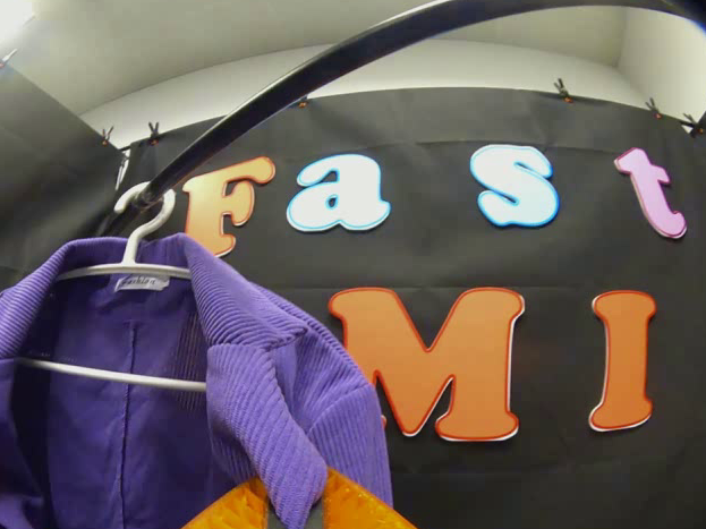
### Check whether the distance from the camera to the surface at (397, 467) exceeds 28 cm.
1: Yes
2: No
1

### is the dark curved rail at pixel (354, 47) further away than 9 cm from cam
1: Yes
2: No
1

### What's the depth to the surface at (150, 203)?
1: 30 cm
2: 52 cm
1

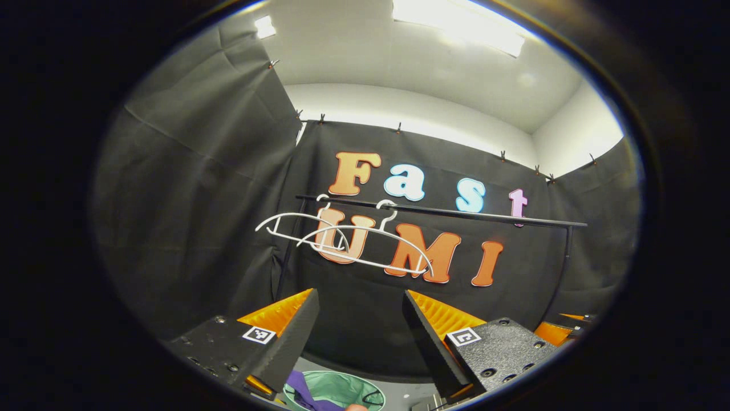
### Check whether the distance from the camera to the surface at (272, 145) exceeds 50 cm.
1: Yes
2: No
1

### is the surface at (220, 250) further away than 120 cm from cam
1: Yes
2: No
2

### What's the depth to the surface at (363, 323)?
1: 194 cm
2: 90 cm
2

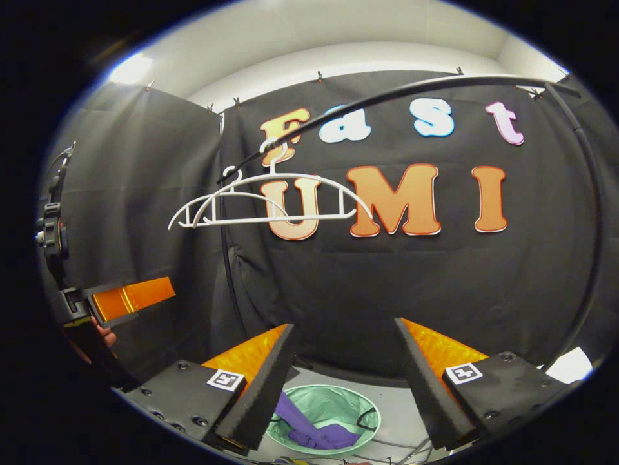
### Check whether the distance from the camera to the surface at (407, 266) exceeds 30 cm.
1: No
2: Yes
2

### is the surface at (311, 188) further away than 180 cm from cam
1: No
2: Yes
1

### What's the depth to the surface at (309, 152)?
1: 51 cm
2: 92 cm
2

